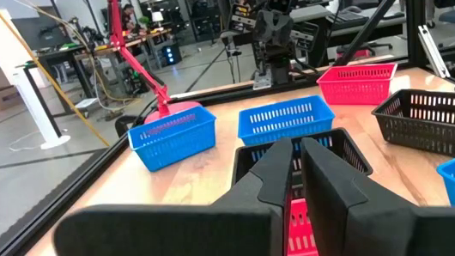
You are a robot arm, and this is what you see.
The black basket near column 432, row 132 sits 0.366 metres from the camera.
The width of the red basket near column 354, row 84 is 0.136 metres.
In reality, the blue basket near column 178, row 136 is 0.137 metres wide.
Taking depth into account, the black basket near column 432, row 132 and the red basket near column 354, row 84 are 0.220 metres apart.
